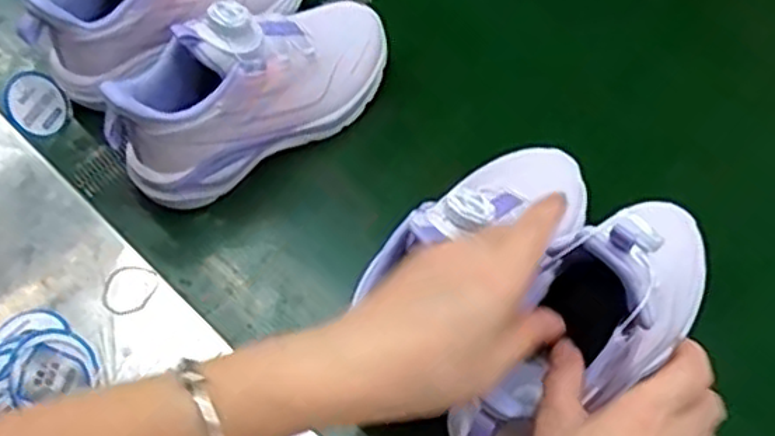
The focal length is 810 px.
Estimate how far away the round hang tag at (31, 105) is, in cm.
61.2
